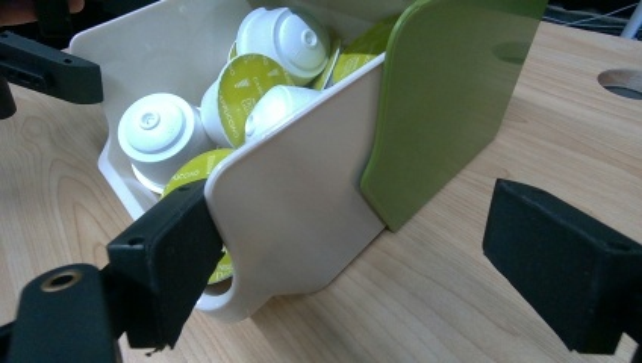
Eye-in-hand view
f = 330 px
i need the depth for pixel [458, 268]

17.6 cm

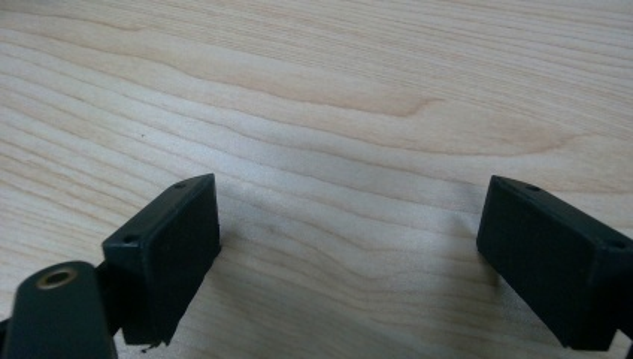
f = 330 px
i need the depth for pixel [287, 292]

9.4 cm

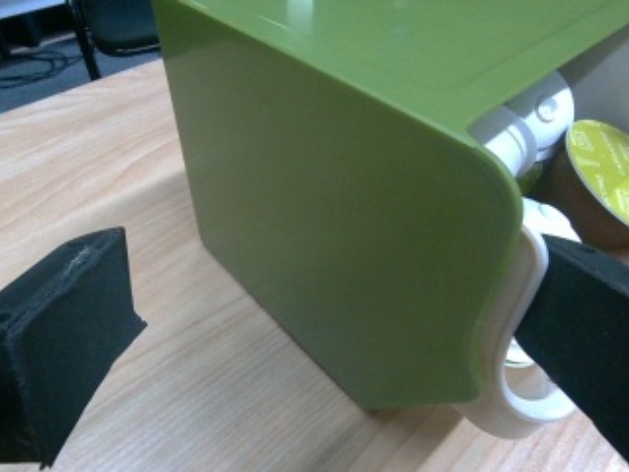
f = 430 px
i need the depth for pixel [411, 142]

8.9 cm

